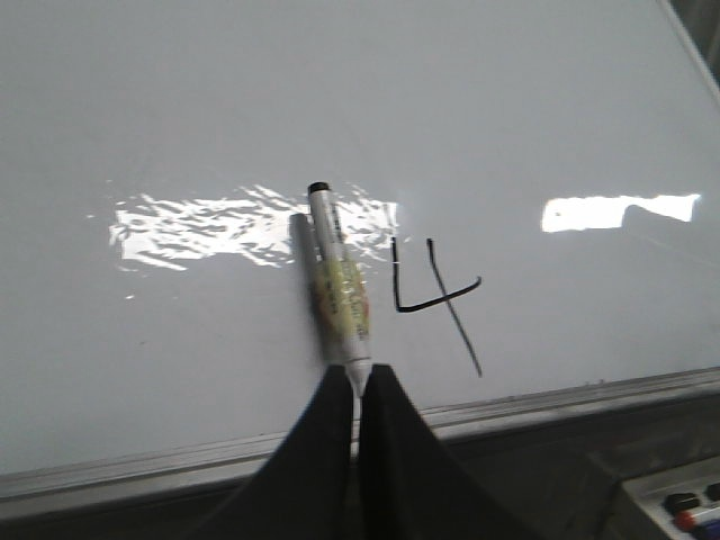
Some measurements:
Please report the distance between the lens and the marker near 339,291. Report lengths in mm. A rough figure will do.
299 mm
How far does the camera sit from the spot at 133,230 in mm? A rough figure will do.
290 mm
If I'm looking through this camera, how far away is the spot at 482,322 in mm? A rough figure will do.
339 mm
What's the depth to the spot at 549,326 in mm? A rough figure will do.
358 mm
